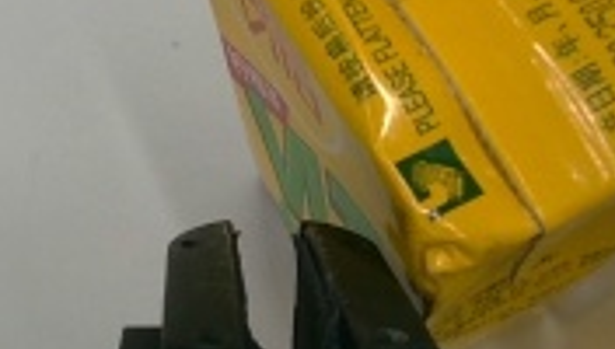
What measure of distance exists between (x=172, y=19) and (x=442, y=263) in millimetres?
153

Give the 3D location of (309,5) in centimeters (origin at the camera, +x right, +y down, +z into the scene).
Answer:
(0.0, -1.8, 8.3)

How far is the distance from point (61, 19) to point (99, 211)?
0.194 ft

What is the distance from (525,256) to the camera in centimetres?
7.3

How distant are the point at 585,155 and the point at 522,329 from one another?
105mm

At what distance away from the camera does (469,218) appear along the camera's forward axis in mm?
74

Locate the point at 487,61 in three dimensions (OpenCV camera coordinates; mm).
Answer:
(17, -11, 79)

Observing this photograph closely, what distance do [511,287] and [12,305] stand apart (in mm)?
137

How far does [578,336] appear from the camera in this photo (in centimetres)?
17.0

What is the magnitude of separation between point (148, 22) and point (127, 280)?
2.85 inches

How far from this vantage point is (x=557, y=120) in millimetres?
77

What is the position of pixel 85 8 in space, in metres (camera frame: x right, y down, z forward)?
(-0.062, -0.046, 0.212)

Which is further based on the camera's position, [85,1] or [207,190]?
[85,1]

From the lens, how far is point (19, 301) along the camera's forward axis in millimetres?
182

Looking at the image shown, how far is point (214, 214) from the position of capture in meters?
0.187

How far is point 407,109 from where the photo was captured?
78mm

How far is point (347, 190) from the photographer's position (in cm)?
8.0

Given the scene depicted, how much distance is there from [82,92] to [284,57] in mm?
135

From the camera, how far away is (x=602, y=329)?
16.9cm
